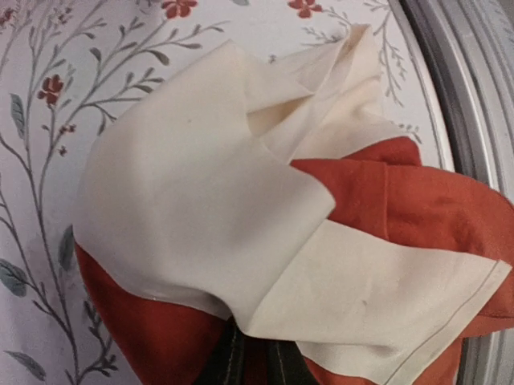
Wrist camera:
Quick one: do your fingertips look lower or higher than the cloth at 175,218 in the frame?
lower
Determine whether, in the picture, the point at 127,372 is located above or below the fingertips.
below
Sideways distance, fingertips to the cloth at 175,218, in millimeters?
20 millimeters left
